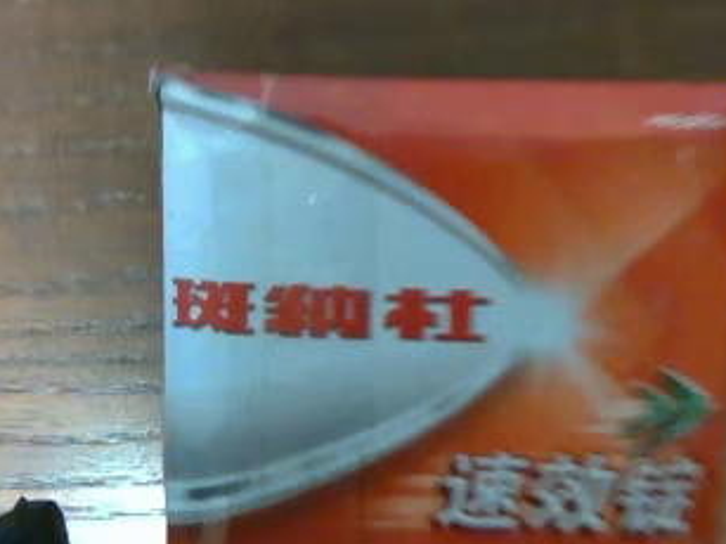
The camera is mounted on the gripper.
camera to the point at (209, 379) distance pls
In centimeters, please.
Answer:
8.9 cm.
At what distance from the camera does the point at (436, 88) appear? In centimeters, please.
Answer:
8.5 cm.
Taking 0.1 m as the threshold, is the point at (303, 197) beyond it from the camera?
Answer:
Nope.
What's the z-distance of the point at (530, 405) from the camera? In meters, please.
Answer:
0.085 m.
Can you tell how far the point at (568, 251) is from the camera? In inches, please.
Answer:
3.3 in.
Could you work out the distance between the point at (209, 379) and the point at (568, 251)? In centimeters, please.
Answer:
4.3 cm.
